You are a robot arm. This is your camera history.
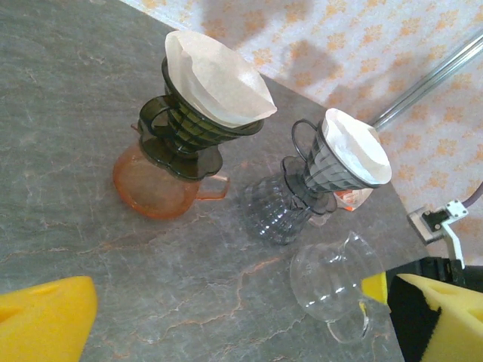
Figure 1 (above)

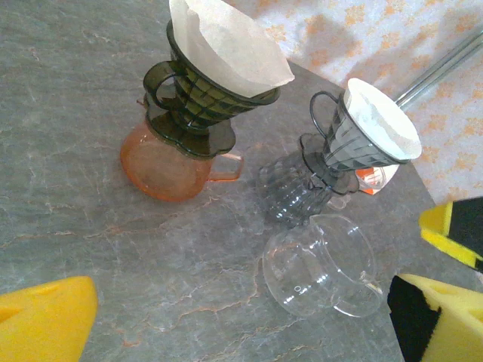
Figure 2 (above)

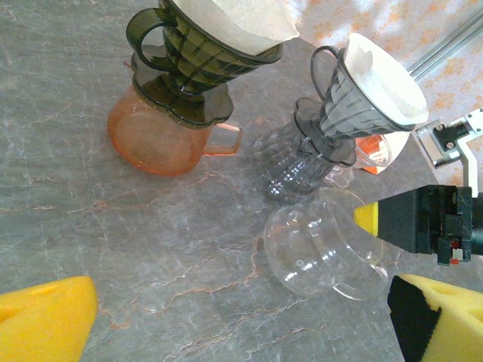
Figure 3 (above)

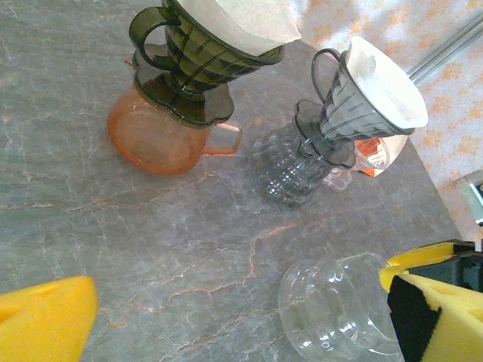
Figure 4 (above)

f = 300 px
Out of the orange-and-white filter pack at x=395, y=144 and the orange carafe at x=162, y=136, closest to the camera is the orange carafe.
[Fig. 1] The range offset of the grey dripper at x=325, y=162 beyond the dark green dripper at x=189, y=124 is 2.8 in.
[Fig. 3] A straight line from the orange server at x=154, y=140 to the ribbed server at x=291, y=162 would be 6.1 in long.
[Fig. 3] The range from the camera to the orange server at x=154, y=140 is 12.6 in.
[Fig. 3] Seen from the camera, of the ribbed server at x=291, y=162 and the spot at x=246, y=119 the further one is the spot at x=246, y=119.
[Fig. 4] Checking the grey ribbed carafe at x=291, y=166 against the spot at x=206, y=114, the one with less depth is the spot at x=206, y=114.
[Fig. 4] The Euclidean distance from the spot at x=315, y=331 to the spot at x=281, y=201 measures 6.0 in.
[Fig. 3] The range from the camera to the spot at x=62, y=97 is 11.7 in.
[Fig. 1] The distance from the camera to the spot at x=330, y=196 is 16.3 in.
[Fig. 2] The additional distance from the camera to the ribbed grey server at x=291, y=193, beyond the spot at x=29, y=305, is 11.7 in.
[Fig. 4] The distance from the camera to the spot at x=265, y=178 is 14.3 in.
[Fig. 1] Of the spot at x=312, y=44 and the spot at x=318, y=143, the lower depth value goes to the spot at x=318, y=143.
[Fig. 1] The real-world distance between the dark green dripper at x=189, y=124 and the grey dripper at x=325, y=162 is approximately 6.2 in.
